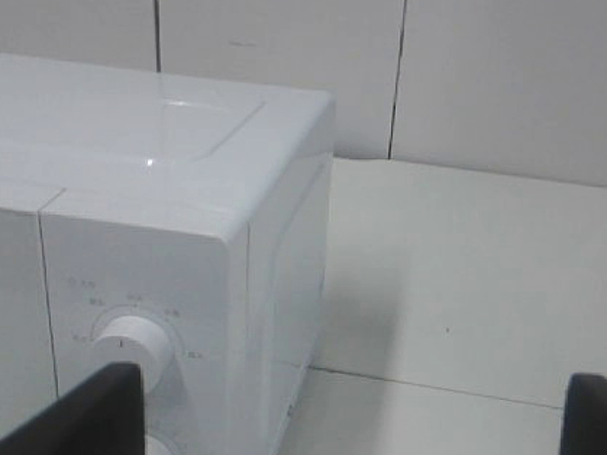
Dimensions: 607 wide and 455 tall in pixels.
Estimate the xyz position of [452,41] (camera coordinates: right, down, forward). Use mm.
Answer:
(206, -257, 989)

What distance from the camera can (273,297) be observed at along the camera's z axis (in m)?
0.446

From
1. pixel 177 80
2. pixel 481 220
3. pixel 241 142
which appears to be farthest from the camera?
pixel 481 220

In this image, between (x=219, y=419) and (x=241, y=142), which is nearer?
(x=219, y=419)

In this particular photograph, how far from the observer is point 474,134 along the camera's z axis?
104.8cm

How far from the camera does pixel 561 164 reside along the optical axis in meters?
1.045

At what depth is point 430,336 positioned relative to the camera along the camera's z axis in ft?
2.296

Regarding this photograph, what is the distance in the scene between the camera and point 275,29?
3.343 feet

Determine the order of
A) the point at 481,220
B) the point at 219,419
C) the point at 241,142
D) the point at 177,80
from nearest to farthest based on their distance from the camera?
1. the point at 219,419
2. the point at 241,142
3. the point at 177,80
4. the point at 481,220

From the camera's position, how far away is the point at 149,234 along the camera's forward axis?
351 mm

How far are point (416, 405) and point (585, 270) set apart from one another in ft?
1.115

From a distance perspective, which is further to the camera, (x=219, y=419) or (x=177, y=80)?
(x=177, y=80)

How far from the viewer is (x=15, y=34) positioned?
3.582ft

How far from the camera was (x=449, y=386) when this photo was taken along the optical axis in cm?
63.3

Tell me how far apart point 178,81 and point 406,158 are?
56.3 cm

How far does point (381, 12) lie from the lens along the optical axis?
0.985 m

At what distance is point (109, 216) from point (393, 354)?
0.383 meters

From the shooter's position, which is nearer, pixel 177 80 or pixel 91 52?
pixel 177 80

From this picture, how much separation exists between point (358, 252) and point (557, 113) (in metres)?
0.389

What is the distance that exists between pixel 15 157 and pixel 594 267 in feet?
2.185

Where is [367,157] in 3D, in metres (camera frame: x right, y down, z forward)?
(0.097, -0.107, 1.093)

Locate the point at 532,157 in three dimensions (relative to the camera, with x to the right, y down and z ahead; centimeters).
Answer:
(33.8, -10.4, 104.9)

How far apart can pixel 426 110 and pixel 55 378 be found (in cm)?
75.4
